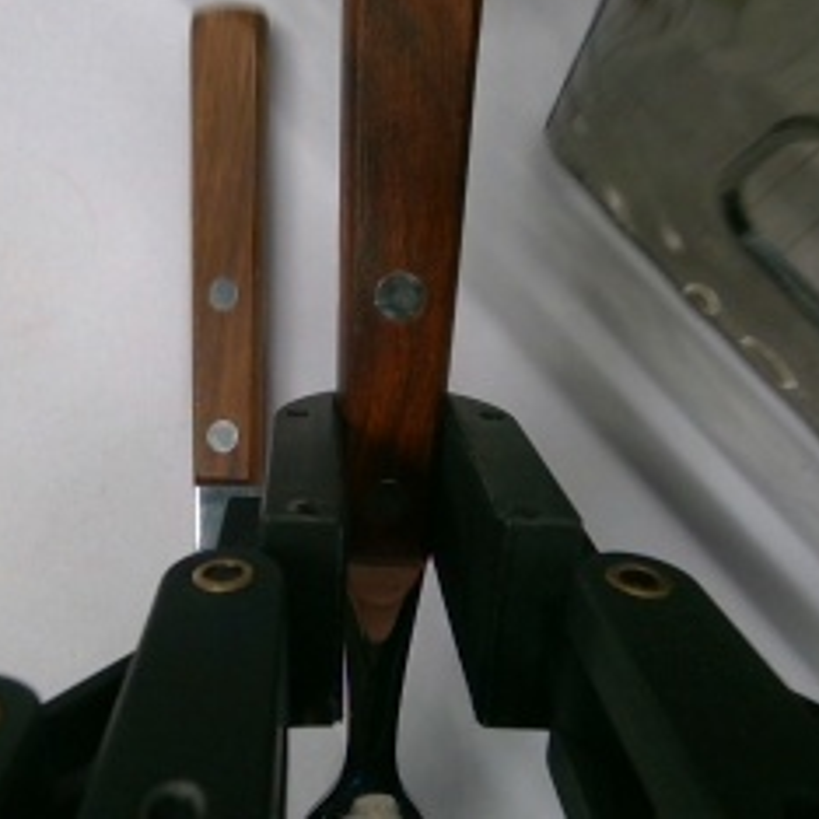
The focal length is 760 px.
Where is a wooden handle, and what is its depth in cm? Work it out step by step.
Location: (225, 26)
Edges: (194, 246), (260, 246)
Size in the image = 260 - 194 = 66 px
Real size ≈ 1.3 cm
Distance from the camera = focal length · real size / size in the image = 760 · 1.3 / 66 = 15.0 cm
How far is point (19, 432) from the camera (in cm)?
15.7
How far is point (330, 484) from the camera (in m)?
0.075
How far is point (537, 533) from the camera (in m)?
0.069
